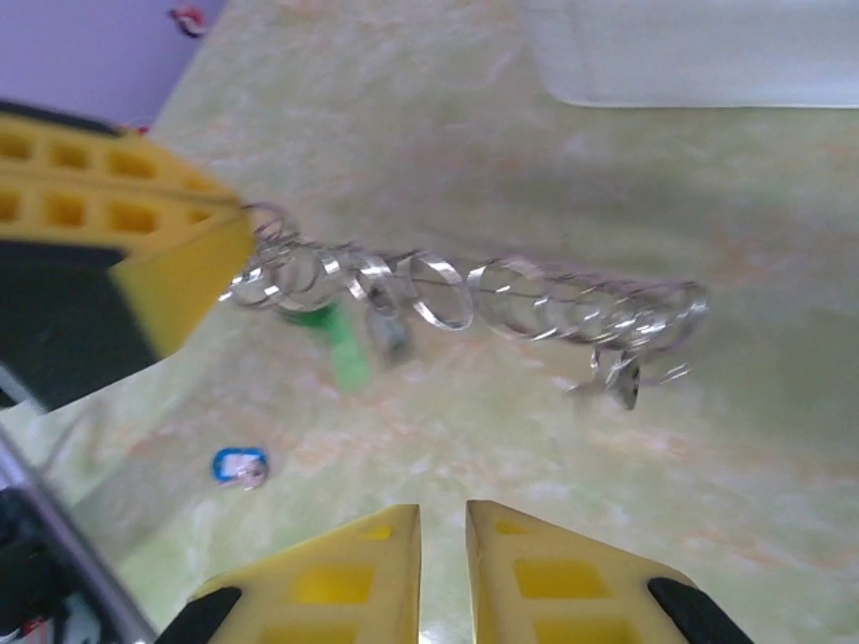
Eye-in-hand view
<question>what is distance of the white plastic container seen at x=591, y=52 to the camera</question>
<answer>11.1 in.</answer>
